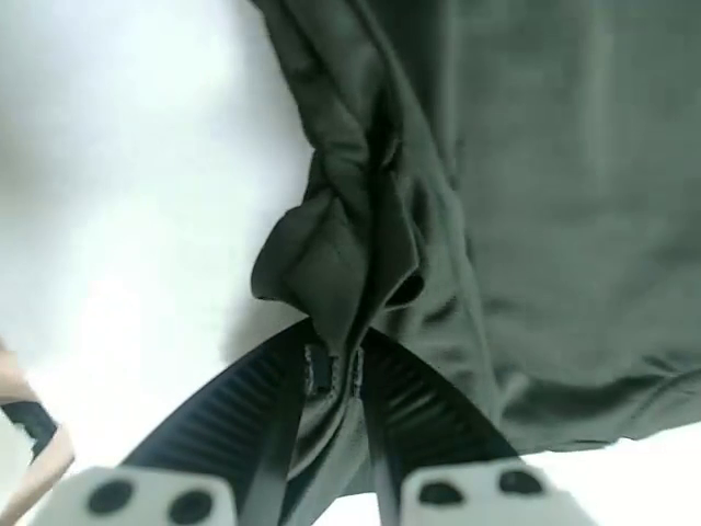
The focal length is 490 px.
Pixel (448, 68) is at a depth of 13.9 centimetres.
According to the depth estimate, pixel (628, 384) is 19.4 centimetres from the camera.
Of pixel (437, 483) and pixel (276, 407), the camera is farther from pixel (276, 407).
